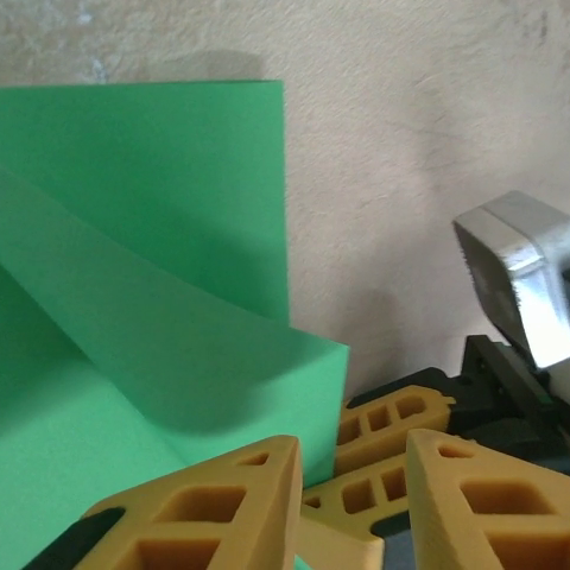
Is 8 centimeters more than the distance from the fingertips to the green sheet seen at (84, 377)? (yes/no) yes
